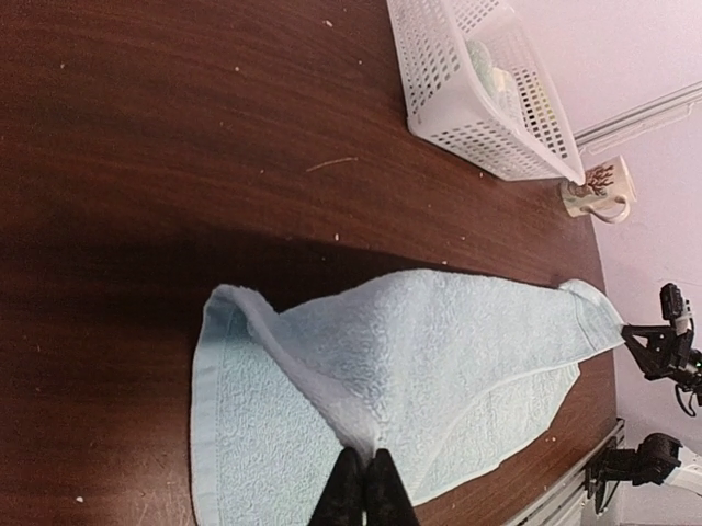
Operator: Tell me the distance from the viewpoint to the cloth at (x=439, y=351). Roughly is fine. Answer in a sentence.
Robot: The depth is 11 inches.
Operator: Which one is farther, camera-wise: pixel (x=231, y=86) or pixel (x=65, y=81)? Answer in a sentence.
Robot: Pixel (x=231, y=86) lies farther out.
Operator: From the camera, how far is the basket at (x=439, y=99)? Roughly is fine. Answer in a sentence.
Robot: The camera is 12 inches from the basket at (x=439, y=99).
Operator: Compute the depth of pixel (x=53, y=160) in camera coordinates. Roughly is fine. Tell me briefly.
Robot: Depth: 6 inches.
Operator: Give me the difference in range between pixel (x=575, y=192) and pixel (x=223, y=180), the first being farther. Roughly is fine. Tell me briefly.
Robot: Something like 15 inches.
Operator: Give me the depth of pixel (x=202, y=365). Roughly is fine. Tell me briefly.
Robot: Estimated at 7 inches.
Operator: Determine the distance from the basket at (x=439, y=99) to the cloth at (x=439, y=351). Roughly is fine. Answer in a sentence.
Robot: I get 9 inches.
